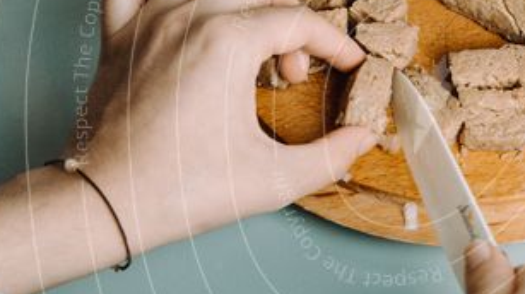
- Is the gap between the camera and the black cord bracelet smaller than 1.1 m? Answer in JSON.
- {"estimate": true}
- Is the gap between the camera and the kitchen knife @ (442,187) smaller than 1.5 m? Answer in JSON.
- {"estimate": true}
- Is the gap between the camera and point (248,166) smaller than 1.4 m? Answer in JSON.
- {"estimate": true}
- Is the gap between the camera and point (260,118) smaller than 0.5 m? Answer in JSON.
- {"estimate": false}
